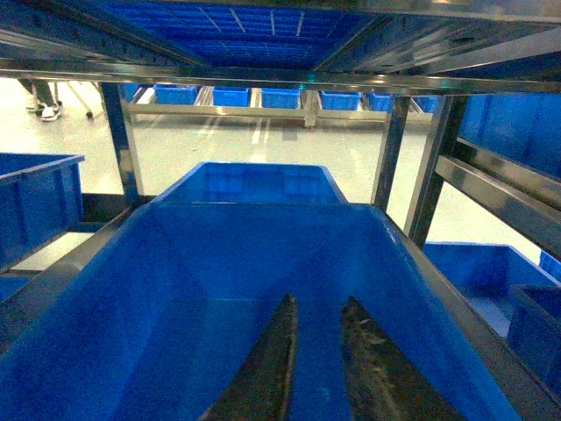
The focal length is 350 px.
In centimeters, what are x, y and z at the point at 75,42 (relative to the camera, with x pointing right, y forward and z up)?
(-16.4, 27.4, 13.8)

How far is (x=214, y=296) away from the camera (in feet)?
1.82

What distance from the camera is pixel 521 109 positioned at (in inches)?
26.86

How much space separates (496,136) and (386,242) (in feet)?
1.65

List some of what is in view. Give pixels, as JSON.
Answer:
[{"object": "top tier", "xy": [280, 74]}]

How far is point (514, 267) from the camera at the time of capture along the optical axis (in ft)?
3.69

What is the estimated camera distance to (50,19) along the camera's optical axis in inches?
8.71

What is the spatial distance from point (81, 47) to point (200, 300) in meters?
0.38

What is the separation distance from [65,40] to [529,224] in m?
0.63

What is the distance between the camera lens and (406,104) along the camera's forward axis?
84.5 centimetres

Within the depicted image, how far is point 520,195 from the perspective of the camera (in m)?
0.58

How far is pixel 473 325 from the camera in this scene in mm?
508

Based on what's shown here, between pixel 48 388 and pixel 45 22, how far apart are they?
260mm

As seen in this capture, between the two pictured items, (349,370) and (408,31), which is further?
(408,31)

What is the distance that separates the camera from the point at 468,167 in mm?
737

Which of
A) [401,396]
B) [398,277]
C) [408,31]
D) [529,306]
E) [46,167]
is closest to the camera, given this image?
[401,396]

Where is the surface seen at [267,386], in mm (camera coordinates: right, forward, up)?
(-3, 66, -31)

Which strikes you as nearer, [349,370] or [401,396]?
[401,396]
